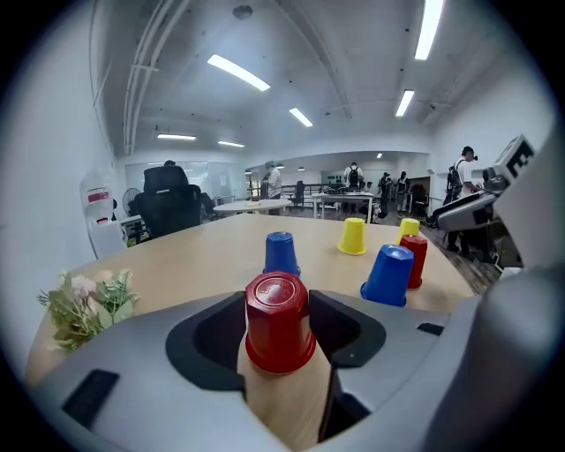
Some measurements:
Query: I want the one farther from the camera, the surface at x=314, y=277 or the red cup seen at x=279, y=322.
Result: surface at x=314, y=277
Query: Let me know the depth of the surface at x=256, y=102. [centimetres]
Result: 315.3
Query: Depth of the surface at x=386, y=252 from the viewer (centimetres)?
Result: 14.2
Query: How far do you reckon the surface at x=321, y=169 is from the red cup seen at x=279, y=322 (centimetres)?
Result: 587.6
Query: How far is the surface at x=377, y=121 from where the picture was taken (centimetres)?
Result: 314.6
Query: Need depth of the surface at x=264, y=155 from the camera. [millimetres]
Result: 5701
